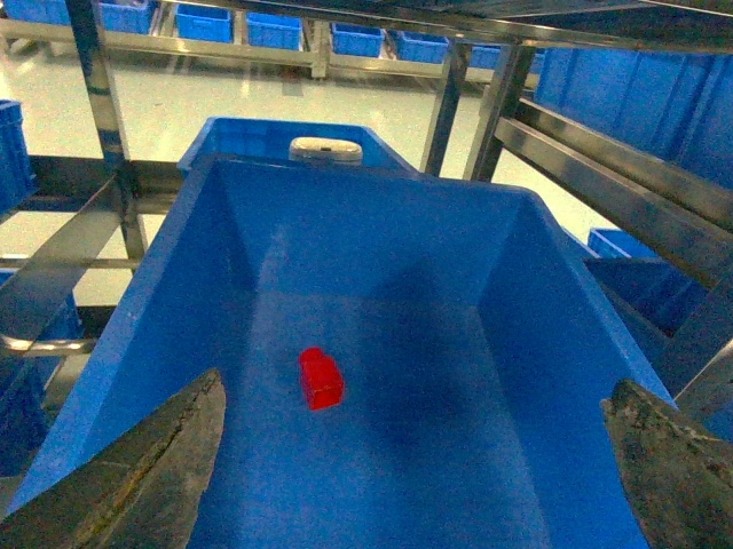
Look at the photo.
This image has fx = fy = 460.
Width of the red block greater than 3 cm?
yes
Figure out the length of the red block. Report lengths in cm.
Best guess, 6.5 cm.
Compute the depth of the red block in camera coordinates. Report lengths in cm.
Looks like 44.8 cm.
